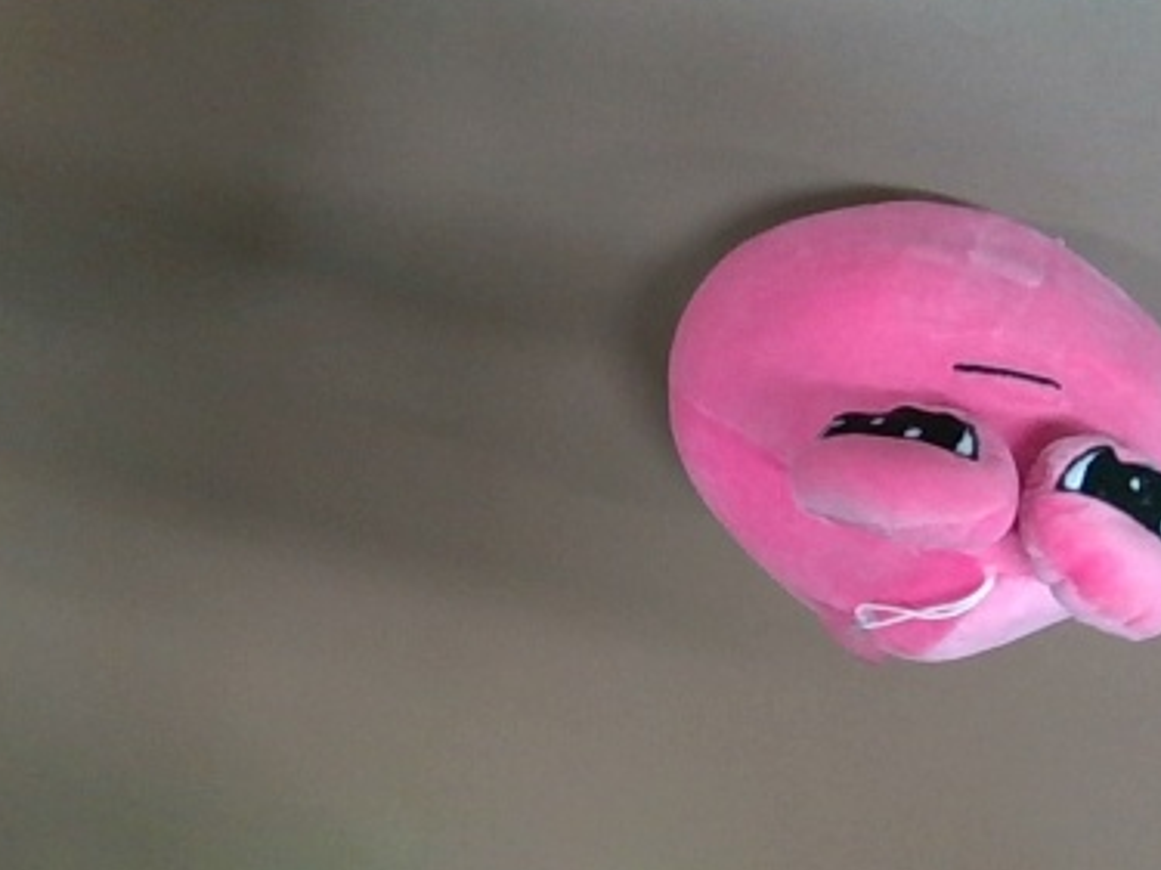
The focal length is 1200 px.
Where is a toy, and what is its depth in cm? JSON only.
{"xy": [942, 475], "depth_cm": 31.1}
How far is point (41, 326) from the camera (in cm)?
53.8
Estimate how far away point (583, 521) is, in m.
0.543
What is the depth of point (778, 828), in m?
0.606
